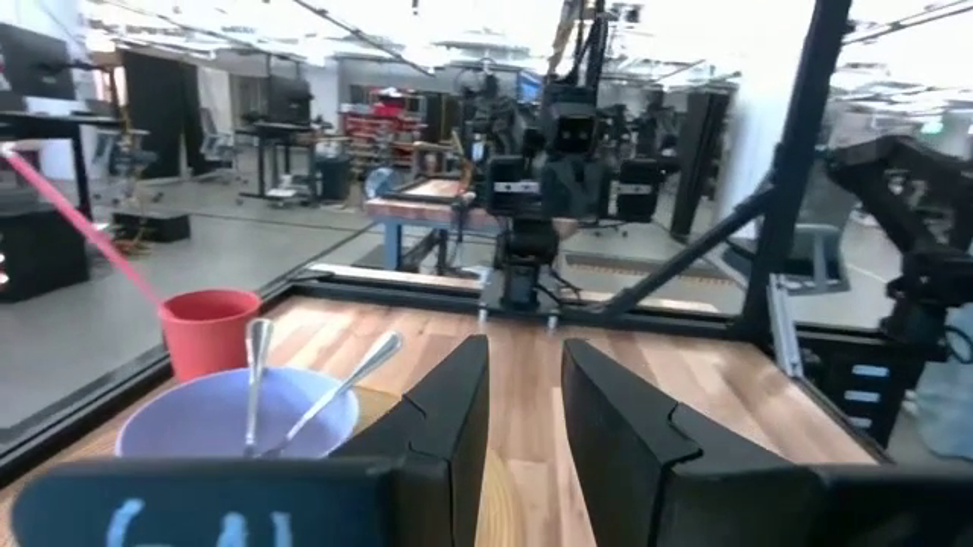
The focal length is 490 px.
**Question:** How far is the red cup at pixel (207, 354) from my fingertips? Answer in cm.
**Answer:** That's about 40.2 cm.

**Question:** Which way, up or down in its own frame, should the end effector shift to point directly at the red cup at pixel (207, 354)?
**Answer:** You'd move down.

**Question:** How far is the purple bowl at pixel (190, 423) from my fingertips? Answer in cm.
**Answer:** That's about 35.2 cm.

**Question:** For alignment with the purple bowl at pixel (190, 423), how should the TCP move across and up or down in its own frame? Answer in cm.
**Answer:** Move 23.2 cm left and 16.8 cm down.

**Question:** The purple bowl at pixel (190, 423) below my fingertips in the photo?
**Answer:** Yes.

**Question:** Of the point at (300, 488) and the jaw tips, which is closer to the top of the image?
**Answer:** The jaw tips are closer to the top edge than the point at (300, 488).

